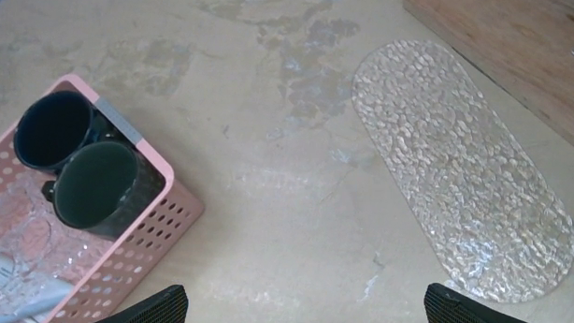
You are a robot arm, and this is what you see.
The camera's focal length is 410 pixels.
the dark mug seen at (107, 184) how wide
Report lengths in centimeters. Approximately 9 cm.
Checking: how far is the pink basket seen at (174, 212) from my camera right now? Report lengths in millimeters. Approximately 391 mm.
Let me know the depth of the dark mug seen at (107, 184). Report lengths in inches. Approximately 16 in.
